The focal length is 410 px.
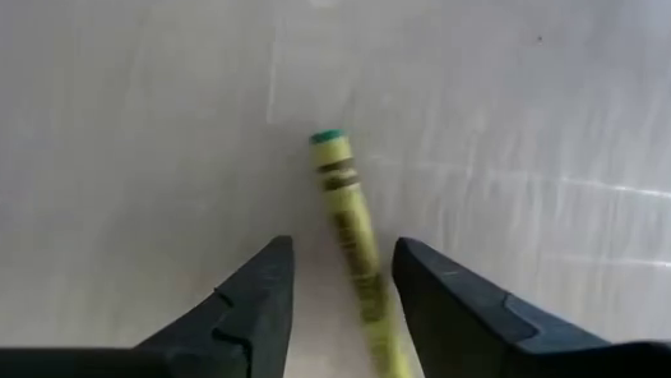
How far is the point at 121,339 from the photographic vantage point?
0.089 meters

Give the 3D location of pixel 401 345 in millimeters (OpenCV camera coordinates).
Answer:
(16, 38, 99)

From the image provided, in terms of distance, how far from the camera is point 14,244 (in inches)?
3.40

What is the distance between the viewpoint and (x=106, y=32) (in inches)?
3.35

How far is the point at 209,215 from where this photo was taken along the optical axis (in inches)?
3.51

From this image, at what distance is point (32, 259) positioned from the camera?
87mm

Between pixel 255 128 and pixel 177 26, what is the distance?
2.7 centimetres

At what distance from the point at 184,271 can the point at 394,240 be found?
0.155 ft

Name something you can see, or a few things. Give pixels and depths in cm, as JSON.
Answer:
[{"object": "yellow-green crayon", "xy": [351, 239], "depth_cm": 9.2}]

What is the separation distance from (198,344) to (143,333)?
4.5cm

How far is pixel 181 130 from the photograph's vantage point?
8.8cm

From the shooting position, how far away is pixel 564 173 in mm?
95

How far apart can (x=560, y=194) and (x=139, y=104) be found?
0.312 feet

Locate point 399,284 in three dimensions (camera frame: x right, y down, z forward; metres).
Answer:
(0.014, 0.021, 0.091)

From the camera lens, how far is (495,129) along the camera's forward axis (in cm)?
9.3
